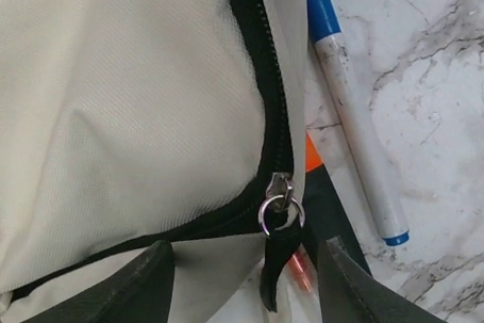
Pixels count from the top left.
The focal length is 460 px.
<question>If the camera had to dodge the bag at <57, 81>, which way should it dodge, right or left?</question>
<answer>right</answer>
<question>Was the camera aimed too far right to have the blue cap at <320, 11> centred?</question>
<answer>no</answer>
